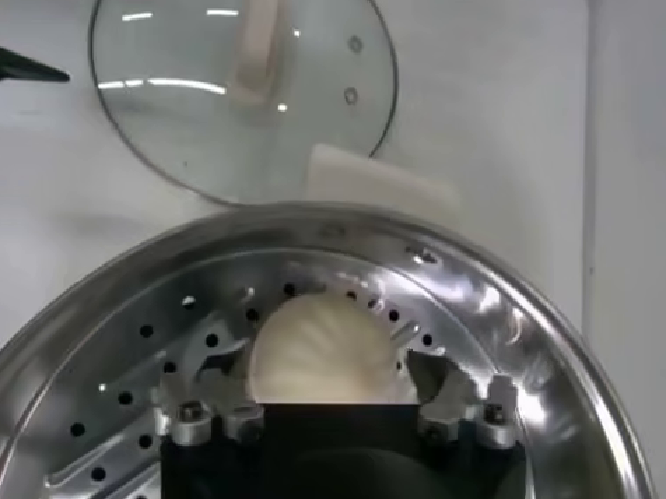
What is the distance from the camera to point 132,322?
23.9cm

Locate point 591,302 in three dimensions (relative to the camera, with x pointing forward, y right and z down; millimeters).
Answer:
(475, 260, 54)

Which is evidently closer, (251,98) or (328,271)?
(328,271)

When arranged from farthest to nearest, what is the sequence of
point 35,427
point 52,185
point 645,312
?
1. point 645,312
2. point 52,185
3. point 35,427

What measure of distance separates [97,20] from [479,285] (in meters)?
0.384

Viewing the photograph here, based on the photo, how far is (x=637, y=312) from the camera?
48.4cm

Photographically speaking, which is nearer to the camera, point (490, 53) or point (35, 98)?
point (35, 98)

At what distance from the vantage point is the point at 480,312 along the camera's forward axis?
0.261 m

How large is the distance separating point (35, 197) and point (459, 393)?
0.351 metres

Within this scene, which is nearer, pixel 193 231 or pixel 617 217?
pixel 193 231

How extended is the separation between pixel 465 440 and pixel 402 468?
0.029 m

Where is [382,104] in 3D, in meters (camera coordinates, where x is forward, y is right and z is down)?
(0.445, 0.047, -0.140)

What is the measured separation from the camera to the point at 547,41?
0.527m

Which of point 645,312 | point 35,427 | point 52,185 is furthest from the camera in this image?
point 645,312

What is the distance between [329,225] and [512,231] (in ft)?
0.921

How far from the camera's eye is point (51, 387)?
225 mm

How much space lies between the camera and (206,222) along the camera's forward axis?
24.2 centimetres

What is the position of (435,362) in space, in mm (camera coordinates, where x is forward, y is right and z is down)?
(203, 45, 50)

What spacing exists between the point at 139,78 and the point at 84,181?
0.101 metres

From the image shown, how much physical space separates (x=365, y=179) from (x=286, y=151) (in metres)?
0.077

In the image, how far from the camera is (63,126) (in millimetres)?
367

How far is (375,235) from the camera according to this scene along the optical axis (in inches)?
10.09

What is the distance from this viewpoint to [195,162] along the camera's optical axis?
0.387m
